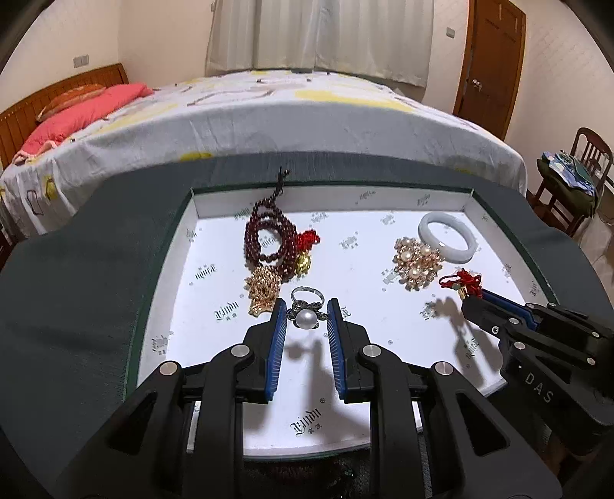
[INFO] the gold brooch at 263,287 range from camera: 15.8 centimetres
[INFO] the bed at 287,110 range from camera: 37.0 centimetres
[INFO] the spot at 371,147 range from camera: 40.3 centimetres
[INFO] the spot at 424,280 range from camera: 17.8 centimetres
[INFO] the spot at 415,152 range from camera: 40.7 centimetres
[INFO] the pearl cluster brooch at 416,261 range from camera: 18.5 centimetres
